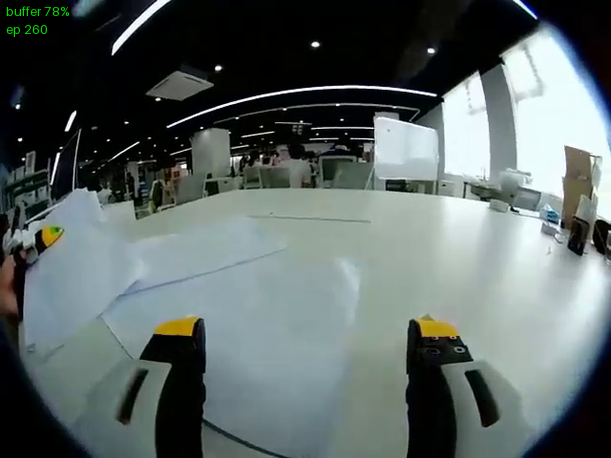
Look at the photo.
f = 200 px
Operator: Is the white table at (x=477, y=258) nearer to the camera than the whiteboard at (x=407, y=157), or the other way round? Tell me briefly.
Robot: The white table is closer to the camera.
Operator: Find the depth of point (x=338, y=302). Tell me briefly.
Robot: Around 6.8 inches.
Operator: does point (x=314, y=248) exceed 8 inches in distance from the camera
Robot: yep
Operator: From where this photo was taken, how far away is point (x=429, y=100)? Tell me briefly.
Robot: Roughly 137.0 inches from the viewpoint.
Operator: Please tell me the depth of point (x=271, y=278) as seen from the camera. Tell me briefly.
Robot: The depth is 8.6 inches.
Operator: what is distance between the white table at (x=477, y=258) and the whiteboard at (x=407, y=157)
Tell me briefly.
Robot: About 73.5 inches apart.
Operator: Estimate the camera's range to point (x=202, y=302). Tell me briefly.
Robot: The camera is 6.7 inches from point (x=202, y=302).
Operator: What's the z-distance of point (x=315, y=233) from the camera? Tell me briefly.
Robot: It's 14.1 inches away.
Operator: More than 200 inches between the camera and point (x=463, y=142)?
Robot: nope
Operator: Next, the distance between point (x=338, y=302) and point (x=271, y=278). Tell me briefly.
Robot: Somewhere around 3.2 inches.
